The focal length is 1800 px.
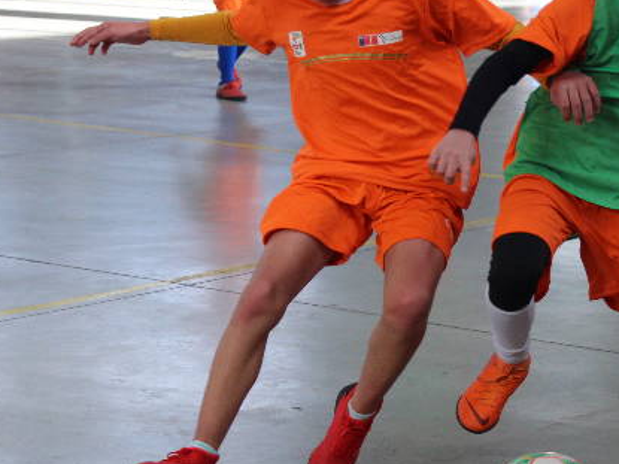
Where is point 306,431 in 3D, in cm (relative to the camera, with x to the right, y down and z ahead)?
(-1, 52, 468)

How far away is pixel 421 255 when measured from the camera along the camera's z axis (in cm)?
414

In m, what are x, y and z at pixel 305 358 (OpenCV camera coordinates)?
(-0.01, 0.38, 5.39)

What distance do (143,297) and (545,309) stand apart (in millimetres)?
1365

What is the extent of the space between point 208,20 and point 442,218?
0.81m

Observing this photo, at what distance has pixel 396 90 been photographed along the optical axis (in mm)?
4338

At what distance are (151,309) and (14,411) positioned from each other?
1.22 meters

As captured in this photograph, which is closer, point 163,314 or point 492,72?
point 492,72

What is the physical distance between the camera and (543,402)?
4.97 m

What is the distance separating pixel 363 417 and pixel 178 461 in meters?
0.47

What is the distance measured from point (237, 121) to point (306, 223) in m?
6.54

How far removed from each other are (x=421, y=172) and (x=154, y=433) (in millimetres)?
996

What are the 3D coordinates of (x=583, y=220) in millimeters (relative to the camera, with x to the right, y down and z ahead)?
(654, -28, 4250)

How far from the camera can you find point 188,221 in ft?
24.7

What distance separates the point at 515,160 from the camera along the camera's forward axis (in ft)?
14.5

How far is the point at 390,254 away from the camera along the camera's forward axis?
4185 mm

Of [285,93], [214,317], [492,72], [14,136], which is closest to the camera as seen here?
[492,72]

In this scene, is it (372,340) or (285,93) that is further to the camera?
(285,93)

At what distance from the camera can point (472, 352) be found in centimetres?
548

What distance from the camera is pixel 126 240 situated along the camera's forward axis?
711cm

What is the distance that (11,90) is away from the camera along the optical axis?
38.6 ft

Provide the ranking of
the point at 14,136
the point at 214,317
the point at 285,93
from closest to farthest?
the point at 214,317 → the point at 14,136 → the point at 285,93

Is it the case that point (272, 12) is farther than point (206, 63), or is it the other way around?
point (206, 63)
